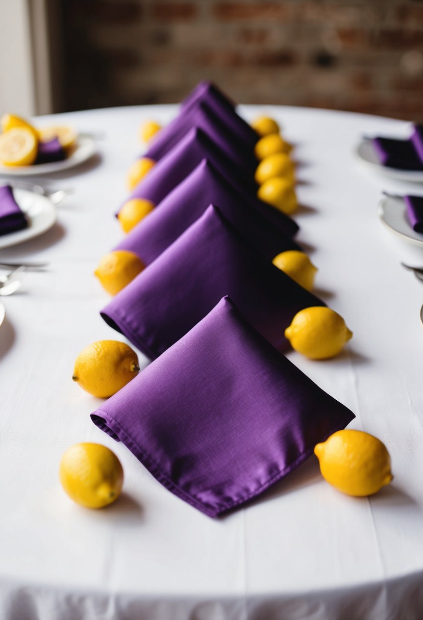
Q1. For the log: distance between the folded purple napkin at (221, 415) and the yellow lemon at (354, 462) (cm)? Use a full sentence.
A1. The Euclidean distance from the folded purple napkin at (221, 415) to the yellow lemon at (354, 462) measures 15.2 cm.

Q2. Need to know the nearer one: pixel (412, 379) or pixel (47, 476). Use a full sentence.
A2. The nearer to the camera, of pixel (412, 379) and pixel (47, 476), is pixel (47, 476).

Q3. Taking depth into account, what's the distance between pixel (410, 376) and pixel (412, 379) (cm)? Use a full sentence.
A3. From pixel (410, 376) to pixel (412, 379) it is 0.7 cm.

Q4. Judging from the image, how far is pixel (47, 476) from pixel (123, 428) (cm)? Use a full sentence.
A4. Pixel (123, 428) lies at a distance from pixel (47, 476) of about 9.3 cm.

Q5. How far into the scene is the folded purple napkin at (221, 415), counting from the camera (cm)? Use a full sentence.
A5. Measured from the camera, the folded purple napkin at (221, 415) is 106.8 cm away.

